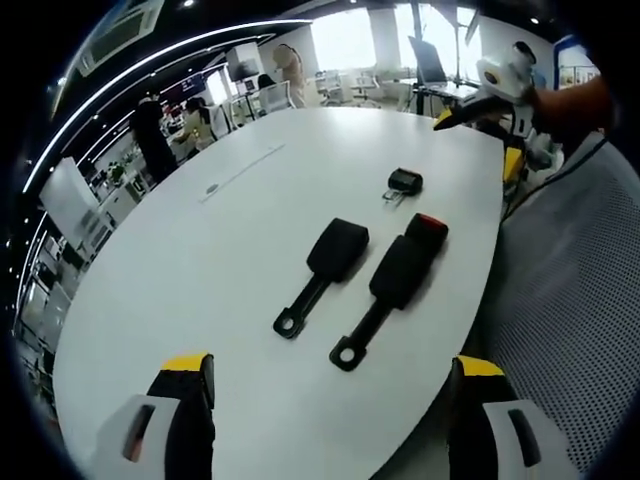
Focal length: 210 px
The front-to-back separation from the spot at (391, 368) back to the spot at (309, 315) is 0.048 metres.
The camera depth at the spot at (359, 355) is 0.186 metres.
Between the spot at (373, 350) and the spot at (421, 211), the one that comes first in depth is the spot at (373, 350).
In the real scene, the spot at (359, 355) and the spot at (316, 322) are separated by 0.058 metres, point to point.
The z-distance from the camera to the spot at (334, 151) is 0.449 metres.
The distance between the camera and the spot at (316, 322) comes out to 0.218 metres.
